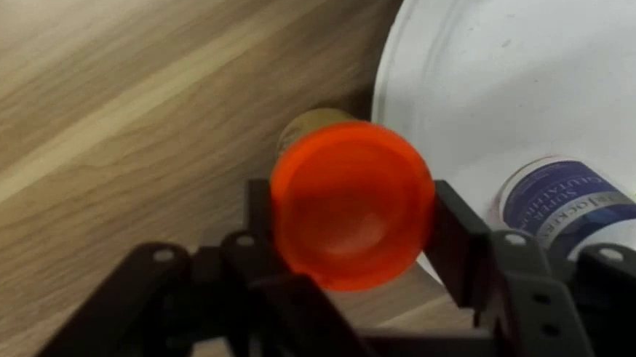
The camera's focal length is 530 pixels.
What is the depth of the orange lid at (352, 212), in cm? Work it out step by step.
True size ≈ 5.0 cm
Edge pixels: (352, 121), (352, 290)
Apparent size = 290 - 121 = 169 px
Distance from the camera = focal length × true size / apparent size = 530 × 5.0 / 169 = 15.7 cm
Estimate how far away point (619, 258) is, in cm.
11.5
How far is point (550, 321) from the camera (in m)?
0.090
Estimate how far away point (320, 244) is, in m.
0.161
